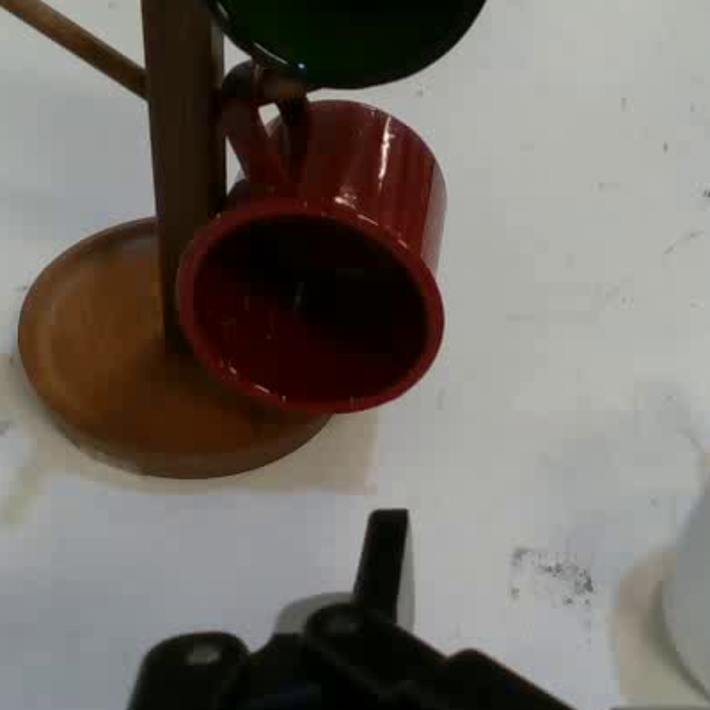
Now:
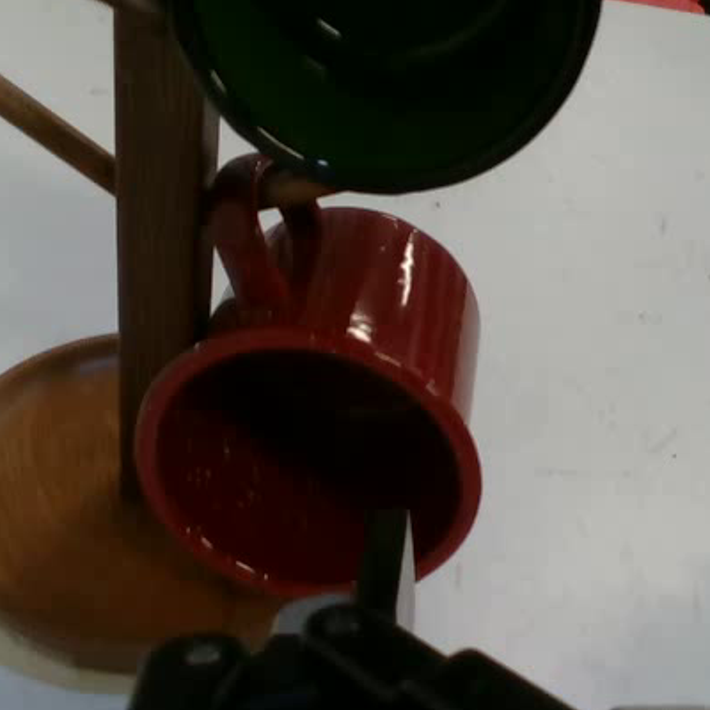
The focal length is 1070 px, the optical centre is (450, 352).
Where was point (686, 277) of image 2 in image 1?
[642, 148]
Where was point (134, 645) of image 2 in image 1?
[187, 457]
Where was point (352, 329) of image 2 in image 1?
[338, 197]
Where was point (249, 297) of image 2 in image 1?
[256, 176]
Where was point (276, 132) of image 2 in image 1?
[266, 44]
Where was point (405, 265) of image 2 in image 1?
[381, 145]
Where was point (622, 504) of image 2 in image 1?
[578, 341]
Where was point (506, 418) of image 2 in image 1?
[482, 275]
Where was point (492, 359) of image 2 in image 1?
[470, 226]
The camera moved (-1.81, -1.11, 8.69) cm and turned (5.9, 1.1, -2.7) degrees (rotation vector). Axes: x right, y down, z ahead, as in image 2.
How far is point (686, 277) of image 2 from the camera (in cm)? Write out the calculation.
In image 1: (642, 148)
Lens distortion: small
Corrected for the turn = (642, 148) rotated by (-5.9, -1.1, 2.7) degrees = (625, 269)
Shift in x = 625 − 686 = -61 px
Pixels from centre = 625 − 450 = 175 px
Depth = (focal length × move right − pixels from centre × move ahead) / shift = (1070 × (-1.81) − 175 × 8.69) / (-61) = (-1936.7 − 1520.75) / (-61) = -3457.45 / (-61) = 56.7 cm
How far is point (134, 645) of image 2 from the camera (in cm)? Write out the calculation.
In image 1: (187, 457)
Lens distortion: small
Corrected for the turn = (187, 457) rotated by (-5.9, -1.1, 2.7) degrees = (154, 557)
Shift in y = 557 − 645 = -88 px
Pixels from centre = 557 − 352 = 205 px
Depth = (focal length × move down − pixels from centre × move ahead) / shift = (1070 × (-1.11) − 205 × 8.69) / (-88) = (-1187.7 − 1781.45) / (-88) = -2969.15 / (-88) = 33.7 cm
